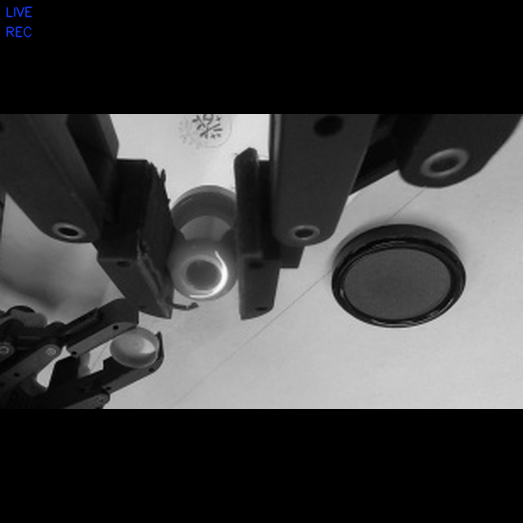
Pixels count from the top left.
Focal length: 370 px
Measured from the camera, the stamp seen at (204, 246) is 10 cm away.
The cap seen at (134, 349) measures 3 cm across.
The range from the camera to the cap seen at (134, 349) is 21 cm.
